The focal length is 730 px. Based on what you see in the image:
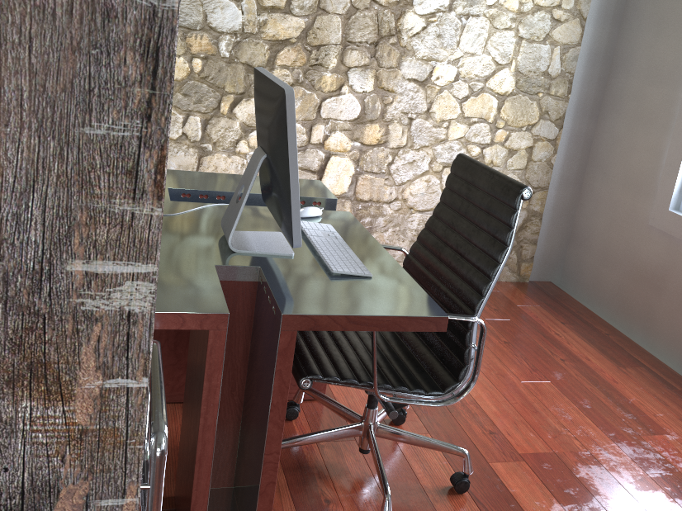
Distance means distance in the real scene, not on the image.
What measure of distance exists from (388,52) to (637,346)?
1951 millimetres

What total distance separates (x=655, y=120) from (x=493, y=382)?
1687 mm

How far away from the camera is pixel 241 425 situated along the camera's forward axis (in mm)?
2098

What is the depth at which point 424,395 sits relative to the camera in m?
2.08

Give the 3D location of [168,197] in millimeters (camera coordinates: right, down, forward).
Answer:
(-575, -194, 2435)

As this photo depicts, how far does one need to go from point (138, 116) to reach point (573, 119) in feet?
12.5

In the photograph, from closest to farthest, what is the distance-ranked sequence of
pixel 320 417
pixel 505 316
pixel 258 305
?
pixel 258 305, pixel 320 417, pixel 505 316

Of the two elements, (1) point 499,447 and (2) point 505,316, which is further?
(2) point 505,316

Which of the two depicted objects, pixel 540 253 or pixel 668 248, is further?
pixel 540 253

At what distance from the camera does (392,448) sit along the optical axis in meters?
2.56

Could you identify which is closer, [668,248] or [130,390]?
[130,390]

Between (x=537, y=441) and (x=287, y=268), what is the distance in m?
1.33

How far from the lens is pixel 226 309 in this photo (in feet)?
5.47

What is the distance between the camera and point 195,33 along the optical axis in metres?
3.40

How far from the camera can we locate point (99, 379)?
782 millimetres

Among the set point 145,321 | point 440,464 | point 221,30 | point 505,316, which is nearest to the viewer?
point 145,321

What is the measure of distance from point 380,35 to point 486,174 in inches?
67.9

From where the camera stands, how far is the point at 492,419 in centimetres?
284

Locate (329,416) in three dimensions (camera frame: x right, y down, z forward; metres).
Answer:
(-0.04, 0.58, 2.70)

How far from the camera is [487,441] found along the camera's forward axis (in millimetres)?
2694

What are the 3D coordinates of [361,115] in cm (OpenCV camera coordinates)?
(11, -73, 377)

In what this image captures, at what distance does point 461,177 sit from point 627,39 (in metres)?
2.24

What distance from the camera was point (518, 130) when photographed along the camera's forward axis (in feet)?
13.3
